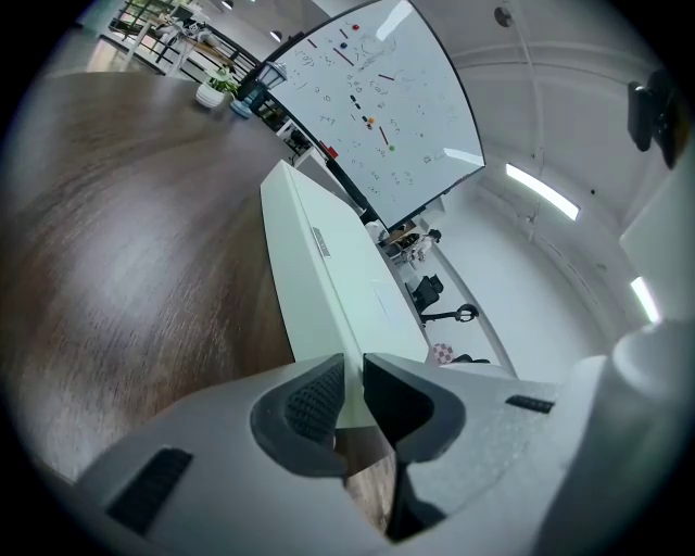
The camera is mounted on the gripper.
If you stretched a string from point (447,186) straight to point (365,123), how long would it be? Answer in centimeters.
I get 68.0 centimeters.

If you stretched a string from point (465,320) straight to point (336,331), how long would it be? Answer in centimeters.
I get 155.3 centimeters.

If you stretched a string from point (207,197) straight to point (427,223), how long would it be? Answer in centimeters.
I get 433.1 centimeters.

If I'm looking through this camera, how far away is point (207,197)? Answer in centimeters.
Roughly 12.9 centimeters.

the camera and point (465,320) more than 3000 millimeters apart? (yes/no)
No

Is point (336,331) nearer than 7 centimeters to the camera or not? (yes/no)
No

